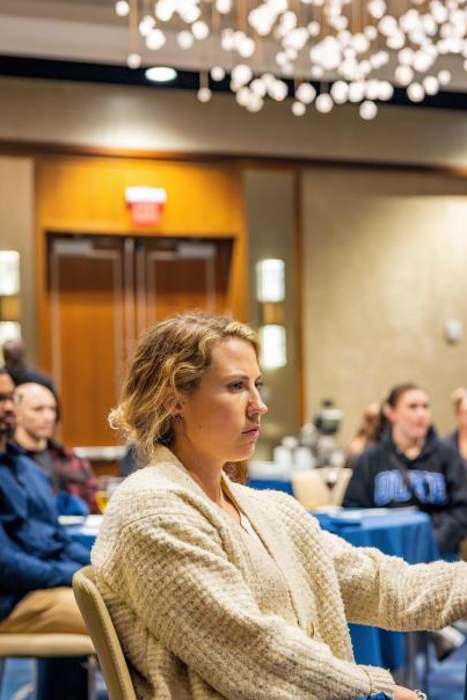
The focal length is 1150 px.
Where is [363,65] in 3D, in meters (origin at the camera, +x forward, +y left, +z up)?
(7.45, -0.84, 1.84)

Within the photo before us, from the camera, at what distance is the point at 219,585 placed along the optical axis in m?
1.92

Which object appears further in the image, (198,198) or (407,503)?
(198,198)

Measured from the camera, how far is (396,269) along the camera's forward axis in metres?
10.2

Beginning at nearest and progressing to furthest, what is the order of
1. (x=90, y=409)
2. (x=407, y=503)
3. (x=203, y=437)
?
1. (x=203, y=437)
2. (x=407, y=503)
3. (x=90, y=409)

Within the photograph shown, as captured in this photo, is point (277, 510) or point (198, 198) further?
point (198, 198)

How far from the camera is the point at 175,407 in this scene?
7.21ft

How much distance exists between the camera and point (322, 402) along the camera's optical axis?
976cm

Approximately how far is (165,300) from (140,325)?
12.3 inches

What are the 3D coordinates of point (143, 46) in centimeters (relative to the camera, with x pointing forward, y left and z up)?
(869, 68, 228)

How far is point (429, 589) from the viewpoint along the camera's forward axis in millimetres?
2283

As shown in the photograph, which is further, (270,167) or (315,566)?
(270,167)

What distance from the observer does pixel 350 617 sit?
7.64 ft

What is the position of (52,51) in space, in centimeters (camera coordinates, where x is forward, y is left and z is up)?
(847, 132, 218)

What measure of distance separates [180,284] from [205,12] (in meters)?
2.21

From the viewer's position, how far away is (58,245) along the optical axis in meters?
9.31

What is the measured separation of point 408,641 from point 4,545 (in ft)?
5.11

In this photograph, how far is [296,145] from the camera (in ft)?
32.2

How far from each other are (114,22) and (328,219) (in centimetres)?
250

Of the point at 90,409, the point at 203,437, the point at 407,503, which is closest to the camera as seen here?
the point at 203,437

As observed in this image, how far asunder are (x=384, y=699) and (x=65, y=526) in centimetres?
294

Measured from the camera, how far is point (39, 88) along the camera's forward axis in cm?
907

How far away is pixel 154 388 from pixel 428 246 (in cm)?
840
